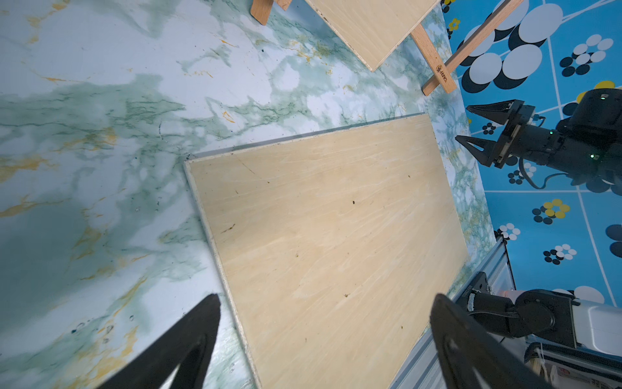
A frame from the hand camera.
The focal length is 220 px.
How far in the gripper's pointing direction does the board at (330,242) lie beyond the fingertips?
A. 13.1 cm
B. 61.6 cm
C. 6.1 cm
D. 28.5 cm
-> A. 13.1 cm
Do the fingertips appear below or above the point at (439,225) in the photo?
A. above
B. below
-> B. below
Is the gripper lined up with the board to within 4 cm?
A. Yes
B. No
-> B. No
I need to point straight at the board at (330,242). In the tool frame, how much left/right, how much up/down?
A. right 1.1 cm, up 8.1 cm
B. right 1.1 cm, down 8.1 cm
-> B. right 1.1 cm, down 8.1 cm
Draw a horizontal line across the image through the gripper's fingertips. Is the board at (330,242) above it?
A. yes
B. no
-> A. yes
